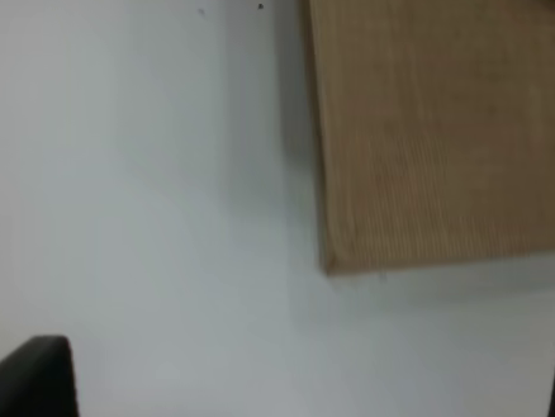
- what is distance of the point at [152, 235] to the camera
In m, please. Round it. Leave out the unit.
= 0.41
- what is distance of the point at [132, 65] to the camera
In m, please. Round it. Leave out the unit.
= 0.42
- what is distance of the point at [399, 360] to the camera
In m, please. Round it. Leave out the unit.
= 0.40
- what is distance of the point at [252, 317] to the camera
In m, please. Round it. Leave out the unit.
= 0.40
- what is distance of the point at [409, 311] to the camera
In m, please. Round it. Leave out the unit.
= 0.40
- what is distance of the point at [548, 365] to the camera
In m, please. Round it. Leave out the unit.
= 0.40
